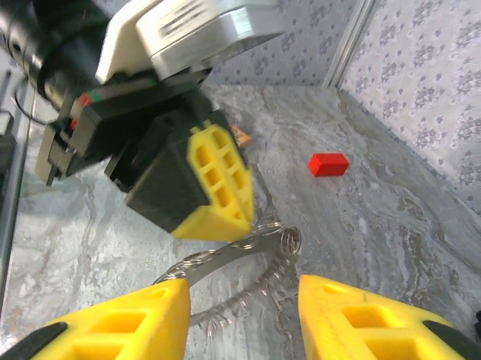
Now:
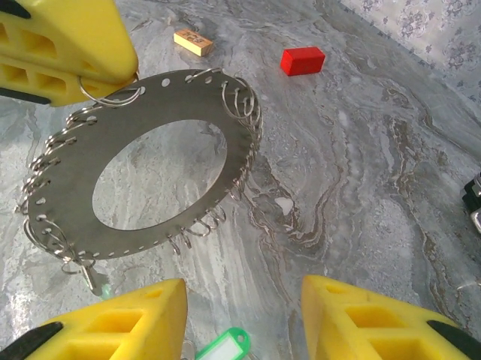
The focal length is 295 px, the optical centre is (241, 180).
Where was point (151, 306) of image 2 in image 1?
on the gripper
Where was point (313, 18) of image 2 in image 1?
[338, 119]
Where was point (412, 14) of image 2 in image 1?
[426, 130]
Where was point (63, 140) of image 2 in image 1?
moved
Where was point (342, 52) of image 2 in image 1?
[363, 156]
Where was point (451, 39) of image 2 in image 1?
[461, 158]
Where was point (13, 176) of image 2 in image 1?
[69, 254]
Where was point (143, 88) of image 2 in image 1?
moved
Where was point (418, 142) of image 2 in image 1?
[431, 257]
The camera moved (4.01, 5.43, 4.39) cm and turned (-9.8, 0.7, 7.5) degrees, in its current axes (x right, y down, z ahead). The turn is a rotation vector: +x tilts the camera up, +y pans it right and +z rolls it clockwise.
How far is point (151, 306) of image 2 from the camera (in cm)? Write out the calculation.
In image 1: it moves with the camera, so can't triangulate
Depth: about 7.2 cm
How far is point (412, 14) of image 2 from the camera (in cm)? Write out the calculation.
In image 1: (426, 130)
Lens distortion: small
Corrected for the turn = (426, 130) rotated by (9.8, -0.7, -7.5) degrees = (419, 52)
Shift in y = 52 - 14 = 38 px
Pixels from centre = 52 - 180 = -128 px
Depth = (focal length * move down - pixels from centre * move ahead) / shift = (295 * 5.43 - (-128) * 4.39) / 38 = (1601.85 - (-561.92)) / 38 = 2163.77 / 38 = 56.9 cm
